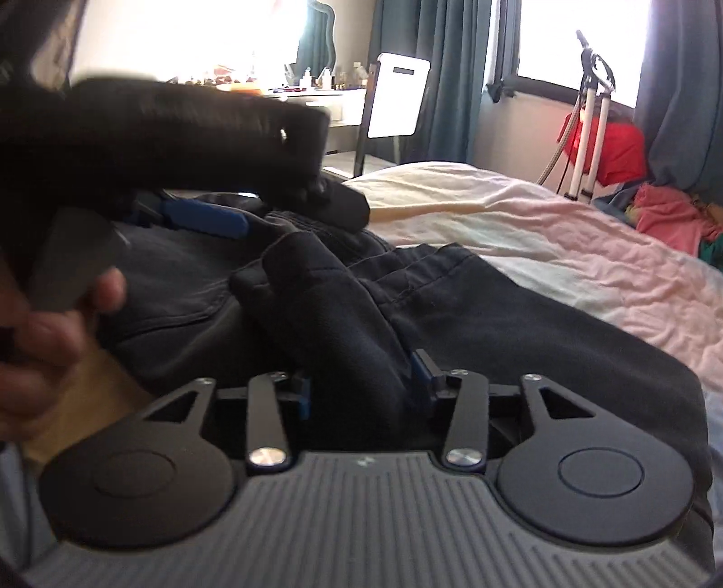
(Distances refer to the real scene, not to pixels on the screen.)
**Please compute the straight-line distance between the spot at pixel x=619, y=234 and the spot at pixel x=540, y=168.**
Around 125.5cm.

**Please compute the straight-line distance between the spot at pixel x=415, y=166 and the spot at pixel x=483, y=231.**
Around 23.5cm.

**Please compute the straight-line distance between the spot at pixel x=505, y=101 and the spot at pixel x=217, y=45.**
Around 148.6cm.

